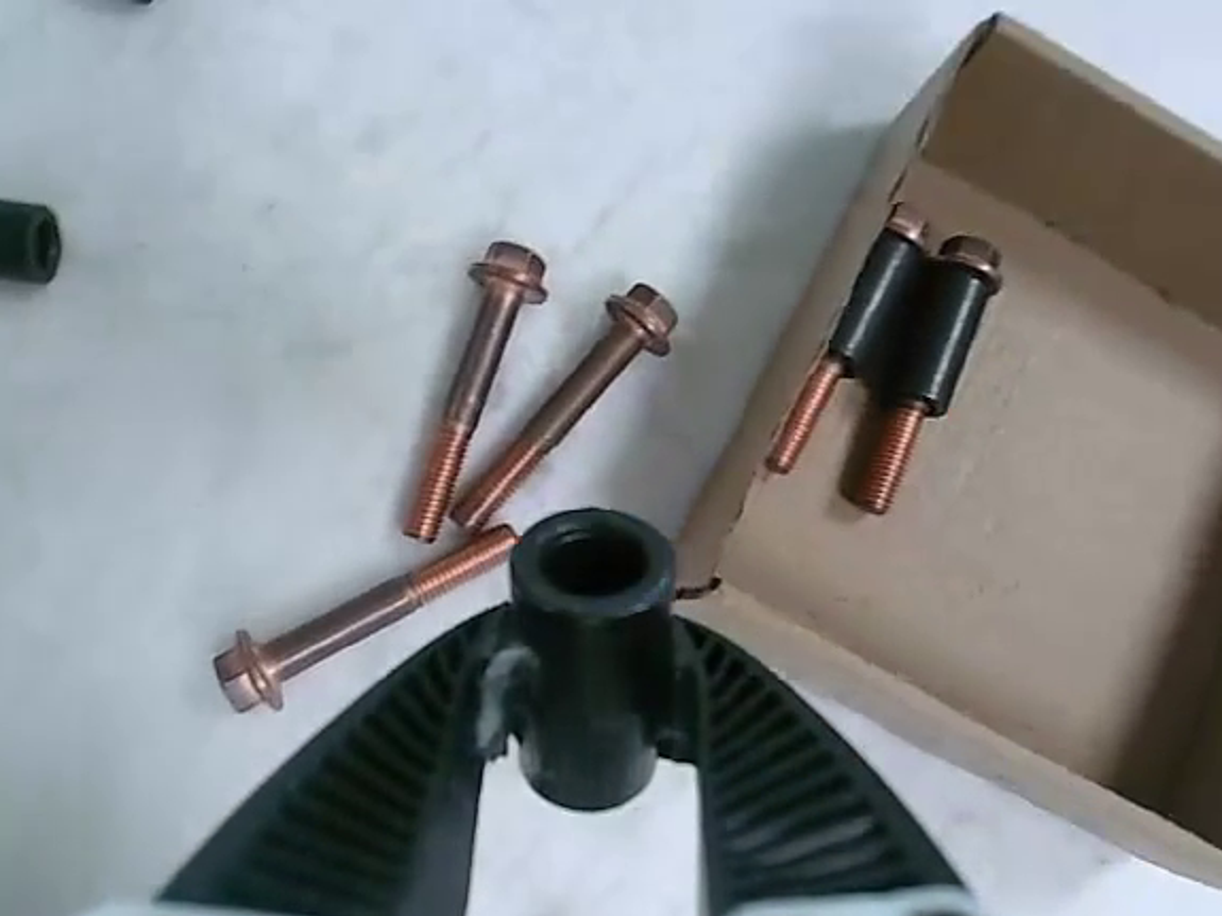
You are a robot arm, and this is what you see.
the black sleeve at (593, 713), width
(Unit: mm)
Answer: 23mm.
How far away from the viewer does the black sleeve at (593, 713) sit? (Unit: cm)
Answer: 11.9cm.
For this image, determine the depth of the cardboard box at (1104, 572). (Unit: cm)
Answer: 26.6cm.
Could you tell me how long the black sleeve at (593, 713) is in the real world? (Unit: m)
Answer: 0.041m.
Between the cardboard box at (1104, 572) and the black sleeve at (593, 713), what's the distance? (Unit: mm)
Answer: 203mm.
